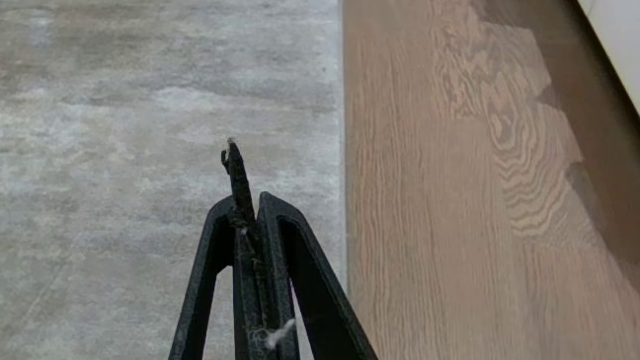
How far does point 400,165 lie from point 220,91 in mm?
392

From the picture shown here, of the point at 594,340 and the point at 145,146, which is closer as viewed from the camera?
the point at 594,340

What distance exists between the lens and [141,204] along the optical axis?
41.36 inches

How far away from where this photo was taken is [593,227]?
3.640 feet

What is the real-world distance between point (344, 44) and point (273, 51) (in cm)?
15.9

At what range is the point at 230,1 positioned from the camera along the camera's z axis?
158.0 centimetres

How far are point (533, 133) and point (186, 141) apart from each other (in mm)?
642

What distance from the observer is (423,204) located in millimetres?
1116

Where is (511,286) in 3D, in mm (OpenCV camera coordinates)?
(276, 161, 1000)

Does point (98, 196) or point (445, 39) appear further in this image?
point (445, 39)

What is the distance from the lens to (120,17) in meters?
1.50

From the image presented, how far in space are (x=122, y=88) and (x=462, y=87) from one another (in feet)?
2.25

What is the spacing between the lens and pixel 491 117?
4.306 ft

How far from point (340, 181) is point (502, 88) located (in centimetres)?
44.9

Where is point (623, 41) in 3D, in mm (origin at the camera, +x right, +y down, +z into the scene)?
(500, -227, 1219)

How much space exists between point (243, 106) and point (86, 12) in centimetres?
53.2

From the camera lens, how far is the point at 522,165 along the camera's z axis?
1214 mm

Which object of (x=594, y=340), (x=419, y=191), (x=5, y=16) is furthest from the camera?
(x=5, y=16)

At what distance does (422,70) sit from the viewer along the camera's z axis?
4.655 ft

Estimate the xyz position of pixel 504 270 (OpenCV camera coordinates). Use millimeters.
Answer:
(271, 140, 1023)

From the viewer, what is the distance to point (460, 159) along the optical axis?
1.21m

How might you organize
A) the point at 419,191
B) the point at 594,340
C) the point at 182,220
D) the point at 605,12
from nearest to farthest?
the point at 594,340 < the point at 182,220 < the point at 419,191 < the point at 605,12

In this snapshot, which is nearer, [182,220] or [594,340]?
[594,340]
